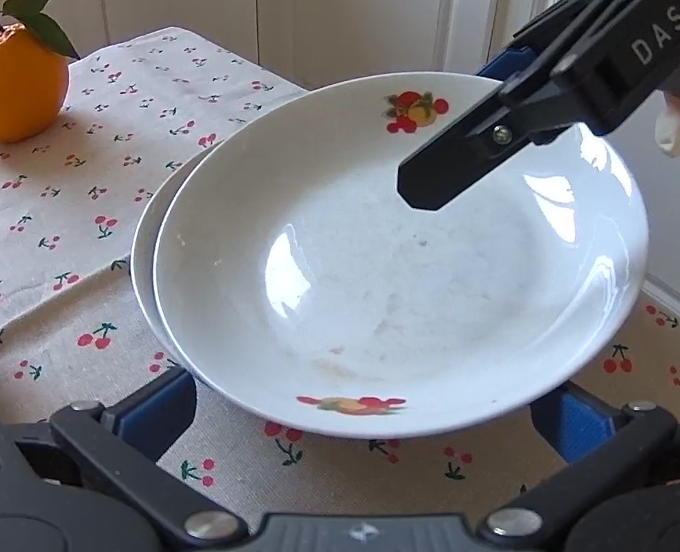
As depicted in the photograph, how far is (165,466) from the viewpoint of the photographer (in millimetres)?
161

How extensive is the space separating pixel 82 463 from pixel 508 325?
128mm

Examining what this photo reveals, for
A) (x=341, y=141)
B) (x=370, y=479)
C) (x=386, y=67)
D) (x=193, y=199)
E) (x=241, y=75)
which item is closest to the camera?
(x=370, y=479)

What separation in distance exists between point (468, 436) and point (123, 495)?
131 mm

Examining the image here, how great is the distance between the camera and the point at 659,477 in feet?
0.26

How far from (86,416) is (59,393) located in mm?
105

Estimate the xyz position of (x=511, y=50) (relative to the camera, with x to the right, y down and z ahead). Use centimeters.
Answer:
(8.0, -10.5, 21.6)

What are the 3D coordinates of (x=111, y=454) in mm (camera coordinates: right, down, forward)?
(-39, 30, 78)

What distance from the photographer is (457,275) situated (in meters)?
0.18

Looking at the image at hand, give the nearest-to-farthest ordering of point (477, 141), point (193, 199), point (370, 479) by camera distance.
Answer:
point (477, 141) < point (370, 479) < point (193, 199)

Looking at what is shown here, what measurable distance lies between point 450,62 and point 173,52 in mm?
530

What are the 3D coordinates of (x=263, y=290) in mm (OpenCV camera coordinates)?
(-27, 5, 182)

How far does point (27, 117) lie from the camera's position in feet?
0.95

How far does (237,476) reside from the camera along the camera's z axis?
0.16m

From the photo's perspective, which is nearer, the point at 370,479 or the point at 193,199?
the point at 370,479

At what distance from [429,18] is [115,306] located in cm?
75.6

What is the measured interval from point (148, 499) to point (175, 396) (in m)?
0.06

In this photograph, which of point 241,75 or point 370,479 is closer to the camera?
point 370,479

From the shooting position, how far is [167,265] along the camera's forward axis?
166 millimetres

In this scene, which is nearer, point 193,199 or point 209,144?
point 193,199

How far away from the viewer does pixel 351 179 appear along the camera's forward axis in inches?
8.61

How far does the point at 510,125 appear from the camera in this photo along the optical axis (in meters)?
0.13

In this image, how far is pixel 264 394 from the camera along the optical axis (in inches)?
5.38
